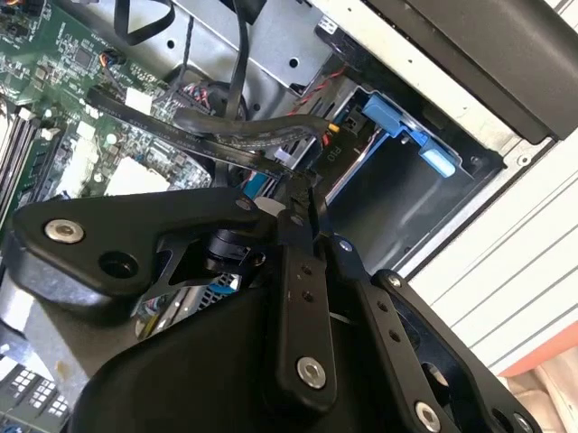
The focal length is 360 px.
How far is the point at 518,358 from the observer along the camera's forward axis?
0.406 meters

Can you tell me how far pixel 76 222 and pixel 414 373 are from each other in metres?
0.076

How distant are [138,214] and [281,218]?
0.046 metres

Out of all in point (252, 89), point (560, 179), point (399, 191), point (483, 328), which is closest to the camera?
point (399, 191)

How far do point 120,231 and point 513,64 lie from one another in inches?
5.48

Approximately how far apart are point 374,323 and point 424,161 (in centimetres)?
15.7

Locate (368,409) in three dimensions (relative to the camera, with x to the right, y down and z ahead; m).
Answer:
(0.016, 0.038, 0.070)

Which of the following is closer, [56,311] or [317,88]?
[56,311]

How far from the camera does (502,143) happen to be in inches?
5.48

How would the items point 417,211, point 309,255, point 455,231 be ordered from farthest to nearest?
point 417,211
point 455,231
point 309,255

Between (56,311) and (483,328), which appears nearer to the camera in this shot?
(56,311)

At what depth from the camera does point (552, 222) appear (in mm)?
330

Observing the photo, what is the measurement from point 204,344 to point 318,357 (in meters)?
0.022

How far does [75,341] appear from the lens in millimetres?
62

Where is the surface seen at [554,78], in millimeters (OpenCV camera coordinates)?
(96, -50, 128)

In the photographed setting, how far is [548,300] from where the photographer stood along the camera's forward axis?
0.369 meters

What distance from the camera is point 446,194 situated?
178 mm

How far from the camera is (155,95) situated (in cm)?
28.2

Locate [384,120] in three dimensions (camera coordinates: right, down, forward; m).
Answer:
(0.040, -0.039, 0.147)

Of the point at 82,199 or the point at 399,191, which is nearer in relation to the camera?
the point at 82,199

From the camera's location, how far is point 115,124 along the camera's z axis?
29.4 cm

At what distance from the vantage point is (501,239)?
0.341 metres

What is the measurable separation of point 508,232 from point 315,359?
340mm
